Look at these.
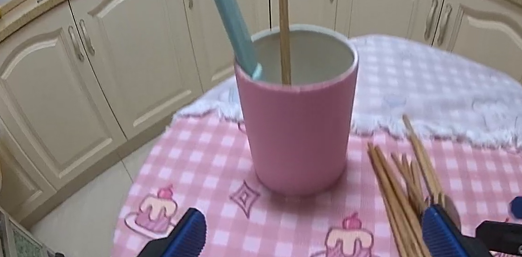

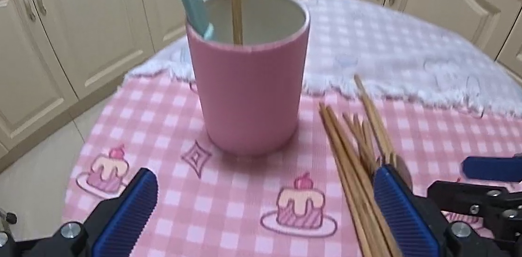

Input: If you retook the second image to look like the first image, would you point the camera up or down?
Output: up
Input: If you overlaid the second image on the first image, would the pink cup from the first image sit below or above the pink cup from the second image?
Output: below
